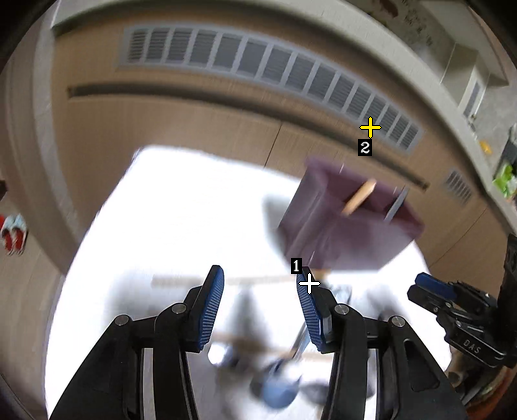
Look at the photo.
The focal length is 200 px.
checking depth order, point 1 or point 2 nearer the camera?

Point 1.

